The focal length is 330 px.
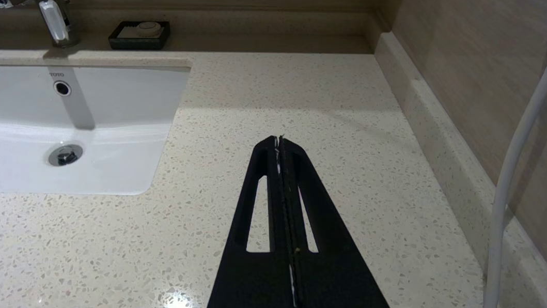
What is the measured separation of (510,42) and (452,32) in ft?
0.30

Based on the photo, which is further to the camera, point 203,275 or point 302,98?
point 302,98

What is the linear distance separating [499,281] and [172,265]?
270mm

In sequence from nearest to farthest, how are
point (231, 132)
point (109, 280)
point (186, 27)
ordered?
point (109, 280)
point (231, 132)
point (186, 27)

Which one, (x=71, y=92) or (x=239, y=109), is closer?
(x=239, y=109)

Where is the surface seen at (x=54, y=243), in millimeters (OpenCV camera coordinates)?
(-206, 84, 297)

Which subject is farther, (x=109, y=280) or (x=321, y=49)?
(x=321, y=49)

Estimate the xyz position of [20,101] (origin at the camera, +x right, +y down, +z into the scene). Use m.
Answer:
(-0.482, -0.100, 0.602)

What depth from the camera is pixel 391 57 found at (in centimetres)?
50.8

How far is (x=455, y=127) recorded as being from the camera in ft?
1.23

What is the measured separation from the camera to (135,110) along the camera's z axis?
2.017ft

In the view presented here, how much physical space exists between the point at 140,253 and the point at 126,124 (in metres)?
0.40

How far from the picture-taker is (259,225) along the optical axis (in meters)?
0.31

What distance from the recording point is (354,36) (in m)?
0.63

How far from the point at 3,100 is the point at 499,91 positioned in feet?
2.54

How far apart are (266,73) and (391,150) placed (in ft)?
0.77

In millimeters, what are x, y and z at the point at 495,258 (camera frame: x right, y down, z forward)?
(180, 85, 277)

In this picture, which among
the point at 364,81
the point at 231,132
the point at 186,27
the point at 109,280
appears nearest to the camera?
the point at 109,280

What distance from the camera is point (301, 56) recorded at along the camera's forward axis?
1.878 feet

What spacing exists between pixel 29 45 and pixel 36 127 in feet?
0.51

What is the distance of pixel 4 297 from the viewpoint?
25.8 cm

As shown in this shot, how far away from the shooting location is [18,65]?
561 millimetres

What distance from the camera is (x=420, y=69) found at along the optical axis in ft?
1.50
